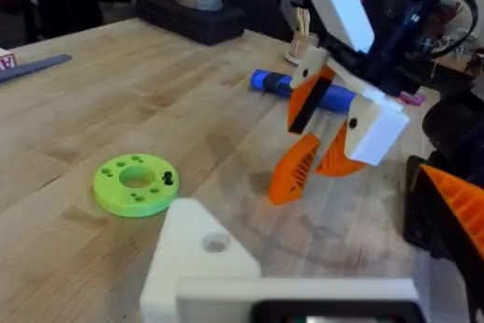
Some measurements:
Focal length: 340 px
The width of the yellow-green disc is 0.087 m.
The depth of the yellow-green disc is 0.397 m.
